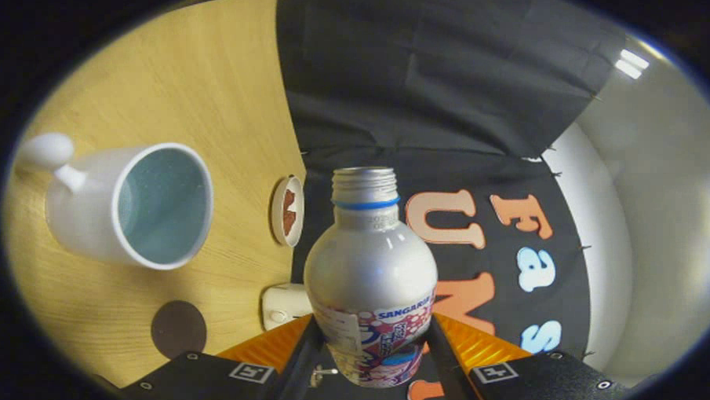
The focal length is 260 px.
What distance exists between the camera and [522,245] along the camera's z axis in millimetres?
794

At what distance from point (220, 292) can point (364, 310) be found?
0.32 m

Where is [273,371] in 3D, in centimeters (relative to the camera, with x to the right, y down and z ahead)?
(-3.2, 7.1, 7.1)

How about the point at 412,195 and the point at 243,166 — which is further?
the point at 412,195

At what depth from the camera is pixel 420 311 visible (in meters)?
0.10

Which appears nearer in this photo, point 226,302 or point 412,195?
point 226,302

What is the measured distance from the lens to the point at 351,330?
10.1 centimetres

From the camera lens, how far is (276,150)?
58.1 centimetres

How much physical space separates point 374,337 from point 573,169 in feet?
5.39

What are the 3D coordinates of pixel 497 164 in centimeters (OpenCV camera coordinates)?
(59.9, -18.9, 97.0)

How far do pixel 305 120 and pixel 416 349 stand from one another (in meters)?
0.89

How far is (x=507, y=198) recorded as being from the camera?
90.4cm

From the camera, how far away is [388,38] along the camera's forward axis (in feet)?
1.92

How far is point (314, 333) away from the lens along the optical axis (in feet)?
0.39

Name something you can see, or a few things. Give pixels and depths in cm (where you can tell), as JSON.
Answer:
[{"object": "round coaster", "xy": [179, 328], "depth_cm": 19.9}, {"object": "cup", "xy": [126, 205]}, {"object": "table", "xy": [188, 76], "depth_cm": 21.5}, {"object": "bottle", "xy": [371, 280], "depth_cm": 9.5}]

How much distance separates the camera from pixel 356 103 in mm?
810

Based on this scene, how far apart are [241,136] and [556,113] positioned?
1054mm

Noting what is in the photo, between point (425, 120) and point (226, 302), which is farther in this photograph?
point (425, 120)
